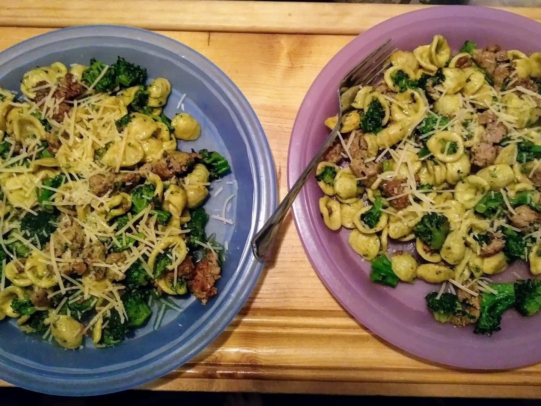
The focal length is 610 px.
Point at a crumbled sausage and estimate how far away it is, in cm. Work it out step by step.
Location: (171, 164)
Opposite edges: (142, 173), (201, 156)
Apparent size = √((201 − 142)² + (173 − 156)²) = 61 px
Actual size ≈ 4.5 cm
Depth = focal length × actual size ÷ apparent size = 610 × 4.5 ÷ 61 = 45.0 cm
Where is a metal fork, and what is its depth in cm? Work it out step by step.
Location: (350, 80)
Opposite edges: (255, 255), (388, 39)
Apparent size = √((388 − 255)² + (255 − 39)²) = 254 px
Actual size ≈ 19.1 cm
Depth = focal length × actual size ÷ apparent size = 610 × 19.1 ÷ 254 = 45.9 cm
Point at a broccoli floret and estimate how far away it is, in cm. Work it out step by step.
Location: (494, 308)
Opposite edges: (480, 333), (508, 283)
Apparent size = √((508 − 480)² + (333 − 283)²) = 57 px
Actual size ≈ 4.2 cm
Depth = focal length × actual size ÷ apparent size = 610 × 4.2 ÷ 57 = 44.9 cm
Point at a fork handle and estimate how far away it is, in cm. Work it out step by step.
Location: (287, 202)
Opposite edges: (253, 254), (339, 121)
Apparent size = √((339 − 253)² + (254 − 121)²) = 158 px
Actual size ≈ 11.0 cm
Depth = focal length × actual size ÷ apparent size = 610 × 11.0 ÷ 158 = 42.5 cm
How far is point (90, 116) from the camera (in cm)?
45.3
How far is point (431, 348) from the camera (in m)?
0.441
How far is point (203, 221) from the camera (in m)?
0.472
